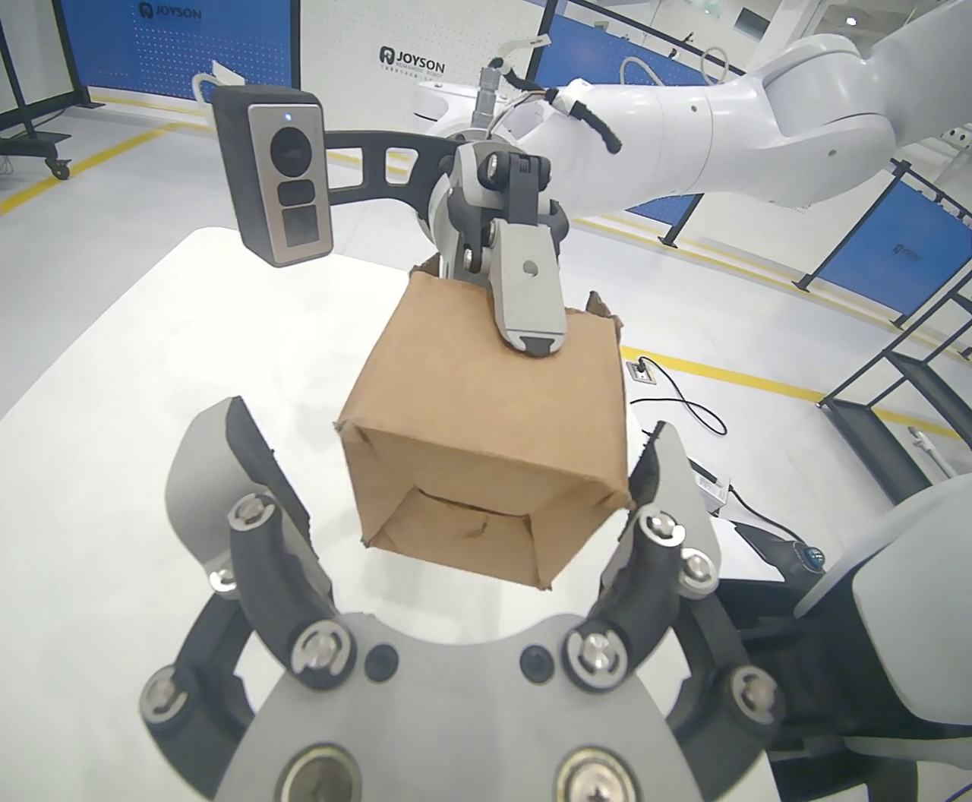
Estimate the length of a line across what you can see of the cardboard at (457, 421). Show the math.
True span ≈ 7.6 cm
Opposite edges: (348, 398), (626, 457)
Span in pixels = sqrt((626 - 348)^2 + (457 - 398)^2) = 284 px
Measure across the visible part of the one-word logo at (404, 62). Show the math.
True span ≈ 41.0 cm
Opposite edges: (379, 55), (443, 74)
Span in pixels = sqrt((443 - 379)^2 + (74 - 55)^2) = 67 px
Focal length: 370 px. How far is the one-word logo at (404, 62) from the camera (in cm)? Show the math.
Depth = focal length * true span / span in pixels = 370 * 41.0 / 67 = 226.4 cm
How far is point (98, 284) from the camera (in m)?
1.164
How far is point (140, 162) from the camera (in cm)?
179.9
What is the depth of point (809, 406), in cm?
182.0
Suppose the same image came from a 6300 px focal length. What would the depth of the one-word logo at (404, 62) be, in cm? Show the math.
Depth = focal length * true span / span in pixels = 6300 * 41.0 / 67 = 3855.2 cm
